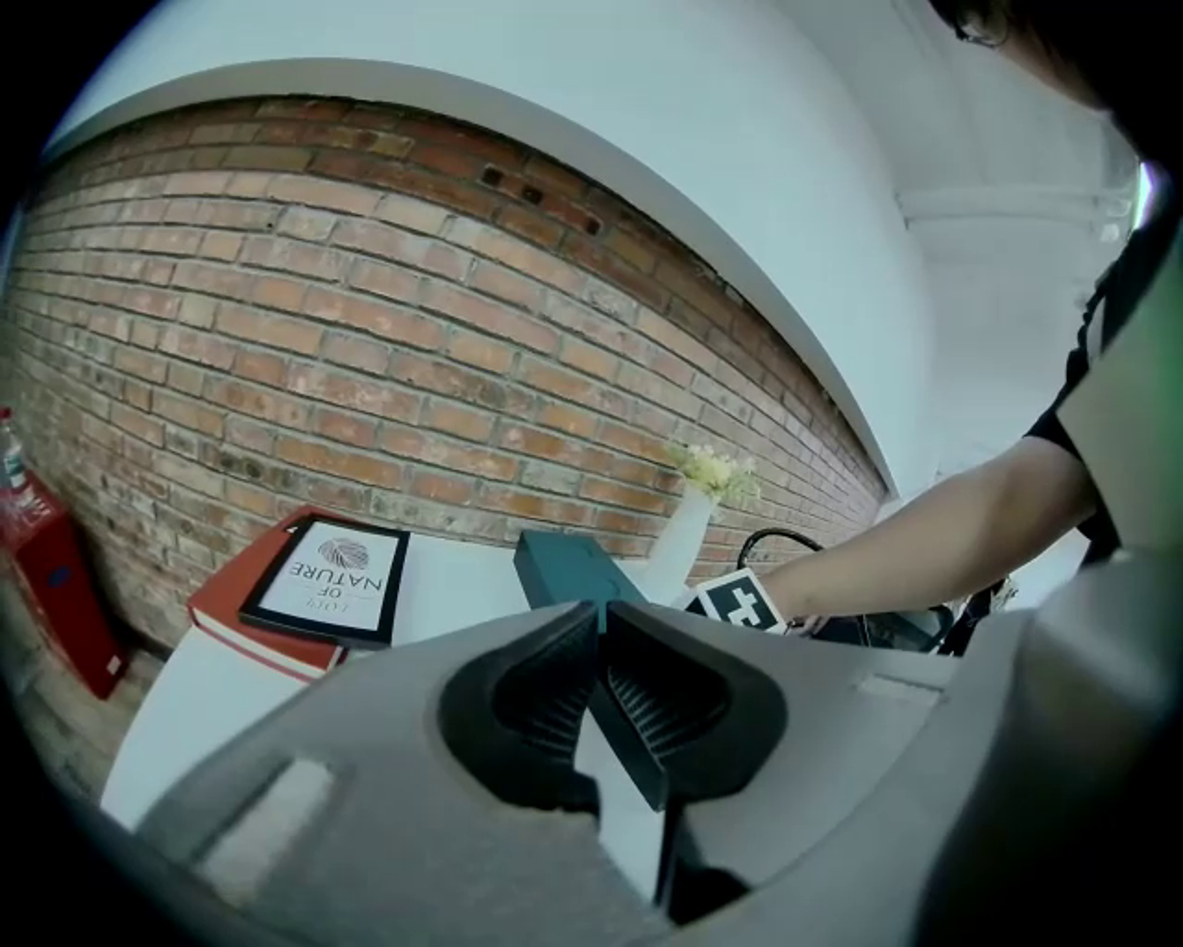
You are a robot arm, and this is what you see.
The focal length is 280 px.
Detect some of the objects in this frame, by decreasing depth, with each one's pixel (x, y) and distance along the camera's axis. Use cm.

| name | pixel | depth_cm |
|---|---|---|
| white flower vase | [677, 548] | 54.1 |
| dark teal box | [551, 568] | 40.2 |

